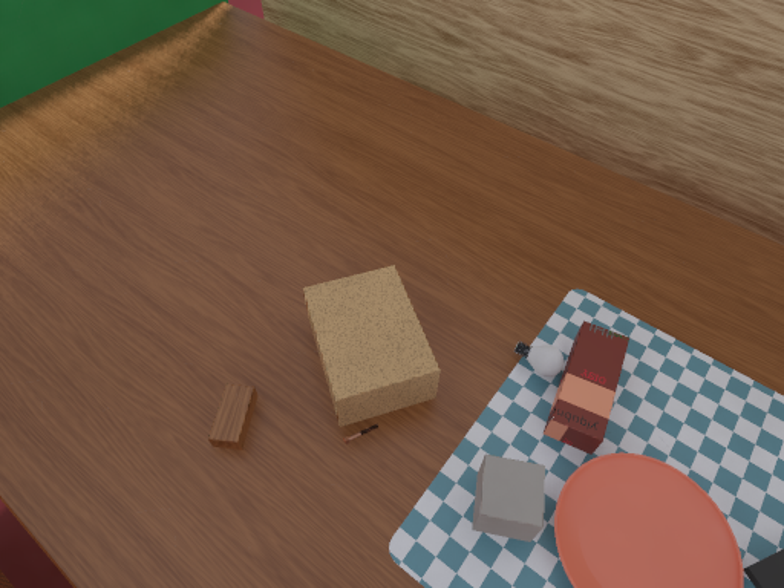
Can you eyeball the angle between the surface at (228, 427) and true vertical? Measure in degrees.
90°.
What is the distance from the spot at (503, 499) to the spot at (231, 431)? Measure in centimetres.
23 cm.
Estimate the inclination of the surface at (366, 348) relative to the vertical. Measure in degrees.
90°.
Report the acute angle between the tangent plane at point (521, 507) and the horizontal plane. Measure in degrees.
0°.
